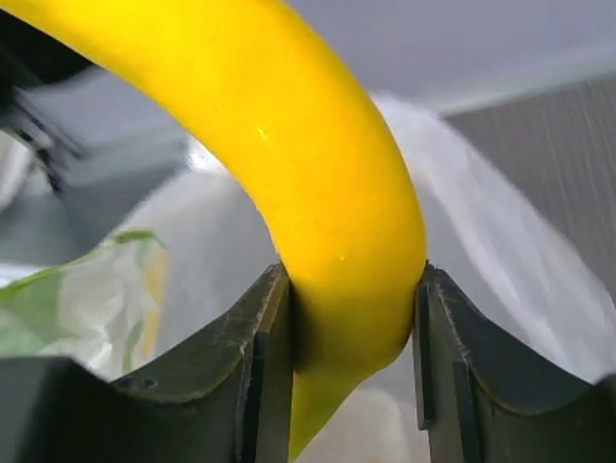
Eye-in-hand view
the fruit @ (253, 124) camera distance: 11.1 cm
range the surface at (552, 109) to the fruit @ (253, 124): 49.6 cm
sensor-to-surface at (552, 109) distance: 53.2 cm
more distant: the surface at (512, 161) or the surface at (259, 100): the surface at (512, 161)
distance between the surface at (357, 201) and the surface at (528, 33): 54.8 cm
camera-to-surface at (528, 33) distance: 57.7 cm
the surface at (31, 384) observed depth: 3.9 cm
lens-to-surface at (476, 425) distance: 7.8 cm
